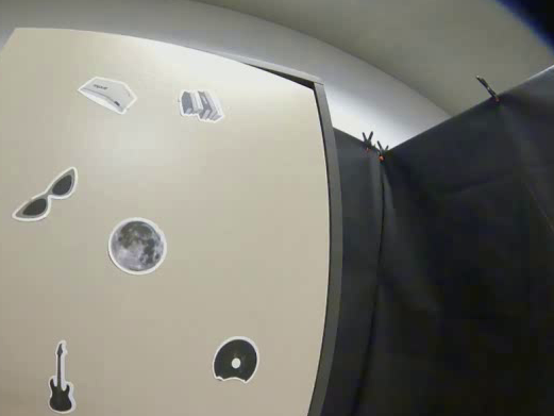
How far off is point (x=397, y=340) from point (x=280, y=43)? Report lengths in feet. Digits only.
5
Straight-line distance, point (x=363, y=302) to point (x=361, y=160)? Report lengths in feet. Digits only.
2
How far off is point (x=374, y=292) from whoever took this picture? Report lengths in feet. Digits only.
4
Is point (x=363, y=302) set back farther from the camera than point (x=280, y=43)?
no
Does point (x=397, y=340) or point (x=242, y=43) sit farther from the camera?
point (x=242, y=43)
Say the depth of point (x=361, y=160). Report lengths in feet. Digits only.
5
What's the range from the camera to point (x=270, y=49)? Report lengths in feet. Digits only.
5
